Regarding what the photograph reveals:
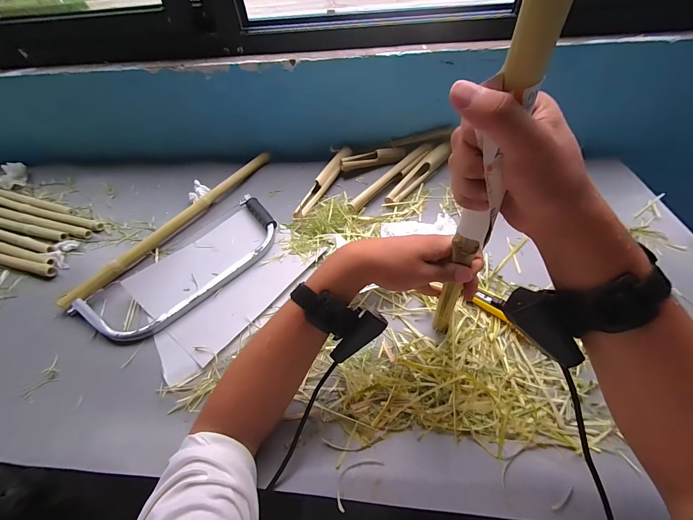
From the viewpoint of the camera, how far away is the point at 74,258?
56.2 cm

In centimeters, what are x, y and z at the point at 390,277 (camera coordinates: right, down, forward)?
(4.5, 1.8, 30.6)

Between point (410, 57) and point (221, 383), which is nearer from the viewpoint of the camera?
point (221, 383)

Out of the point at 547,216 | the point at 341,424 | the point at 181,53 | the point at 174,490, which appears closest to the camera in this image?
the point at 547,216

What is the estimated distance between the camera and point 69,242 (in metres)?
0.579

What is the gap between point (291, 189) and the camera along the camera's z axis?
0.691 m

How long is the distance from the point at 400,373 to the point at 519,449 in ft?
0.492

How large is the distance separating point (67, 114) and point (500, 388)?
1.093m

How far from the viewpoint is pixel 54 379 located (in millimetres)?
414

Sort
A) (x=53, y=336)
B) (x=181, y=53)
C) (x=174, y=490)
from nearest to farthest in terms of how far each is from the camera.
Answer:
(x=174, y=490) → (x=53, y=336) → (x=181, y=53)

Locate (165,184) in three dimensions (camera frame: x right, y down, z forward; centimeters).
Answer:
(-43.1, -18.0, 71.4)

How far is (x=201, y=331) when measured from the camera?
460 millimetres

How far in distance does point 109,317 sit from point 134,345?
7.7 cm

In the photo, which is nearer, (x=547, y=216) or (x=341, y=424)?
(x=547, y=216)

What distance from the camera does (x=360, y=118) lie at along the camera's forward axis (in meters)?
0.679

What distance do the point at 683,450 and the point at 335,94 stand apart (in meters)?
0.712

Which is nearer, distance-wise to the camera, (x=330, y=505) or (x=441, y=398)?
(x=441, y=398)

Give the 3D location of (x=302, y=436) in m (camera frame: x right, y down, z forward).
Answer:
(-0.052, 0.213, 0.361)

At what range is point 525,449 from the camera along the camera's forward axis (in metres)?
0.338

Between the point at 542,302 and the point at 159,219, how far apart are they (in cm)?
69.8

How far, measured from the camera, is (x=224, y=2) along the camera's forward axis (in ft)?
1.923

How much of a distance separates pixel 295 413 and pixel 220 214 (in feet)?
1.434

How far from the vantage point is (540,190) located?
0.208 m
